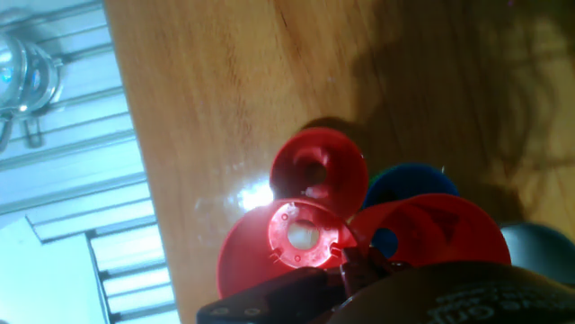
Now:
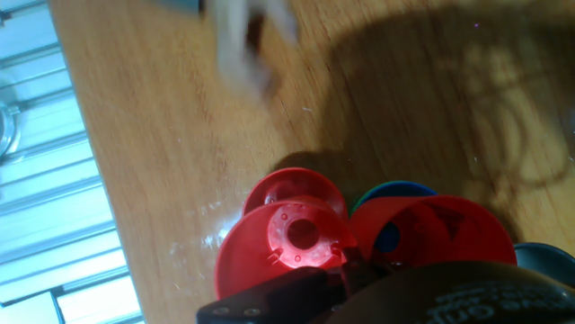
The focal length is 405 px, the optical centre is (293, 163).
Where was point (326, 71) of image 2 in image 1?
[353, 44]
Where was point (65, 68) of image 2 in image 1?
[106, 25]
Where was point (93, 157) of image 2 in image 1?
[129, 113]
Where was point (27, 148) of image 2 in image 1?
[69, 98]
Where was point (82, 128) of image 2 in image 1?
[119, 84]
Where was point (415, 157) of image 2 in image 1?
[432, 134]
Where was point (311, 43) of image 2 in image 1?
[340, 15]
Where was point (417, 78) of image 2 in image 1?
[441, 56]
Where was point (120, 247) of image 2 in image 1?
[150, 198]
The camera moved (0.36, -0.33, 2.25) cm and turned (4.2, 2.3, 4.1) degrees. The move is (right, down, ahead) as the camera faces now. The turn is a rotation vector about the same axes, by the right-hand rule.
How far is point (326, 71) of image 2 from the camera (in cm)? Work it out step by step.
Same point in image 1: (353, 44)
Lens distortion: small
Corrected for the turn = (353, 44) rotated by (-4.2, -2.3, -4.1) degrees = (328, 73)
Parallax in x = 328 − 326 = 2 px, too small to triangulate
Depth by eye ≈ 39.6 cm
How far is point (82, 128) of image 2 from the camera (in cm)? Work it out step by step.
Same point in image 1: (119, 84)
Lens distortion: small
Corrected for the turn = (119, 84) rotated by (-4.2, -2.3, -4.1) degrees = (97, 127)
Parallax in x = 97 − 82 = 15 px
Pixels from centre = 97 − 293 = -196 px
Depth = (focal length × move right − pixels from centre × move ahead) / parallax = (405 × 0.36 − (-196) × 2.25) / 15 = (145.8 − (-441)) / 15 = 586.8 / 15 = 39.1 cm
